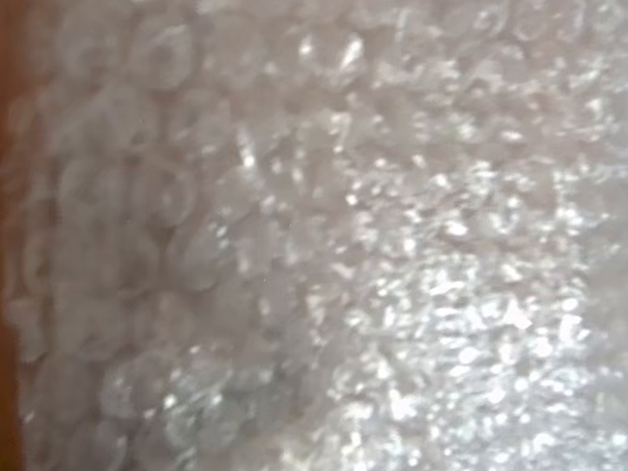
Quick sanity check: the spot at <584, 446> more than 8 cm out from the camera? Write 1 for yes and 0 for no. 1
Looking at this photo, what's the depth of the spot at <419, 370>? About 12.3 cm
i need the depth for the spot at <291, 330> About 10.5 cm
Depth of the spot at <351, 46> from the viewer? About 9.2 cm
Check which of the spot at <438, 9> and the spot at <537, 417> is farther from the camera. The spot at <537, 417>
9.7 cm: is the spot at <556, 183> farther than that from the camera? Write 1 for yes and 0 for no. 1
How far off is the spot at <537, 417> from the spot at <438, 9>? About 9.3 cm
